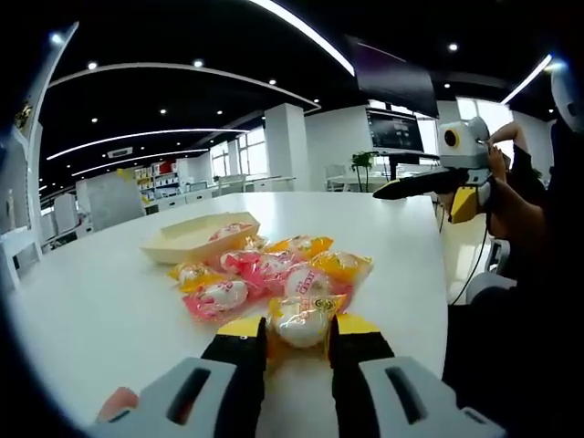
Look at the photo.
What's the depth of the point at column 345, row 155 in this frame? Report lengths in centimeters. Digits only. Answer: 450
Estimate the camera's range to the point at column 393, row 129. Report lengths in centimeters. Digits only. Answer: 81
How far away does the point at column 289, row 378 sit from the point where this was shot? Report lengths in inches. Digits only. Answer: 3
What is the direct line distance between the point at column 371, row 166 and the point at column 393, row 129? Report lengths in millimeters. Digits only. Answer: 1975
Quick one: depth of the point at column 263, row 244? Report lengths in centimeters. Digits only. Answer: 24
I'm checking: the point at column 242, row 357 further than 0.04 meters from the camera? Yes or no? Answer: yes
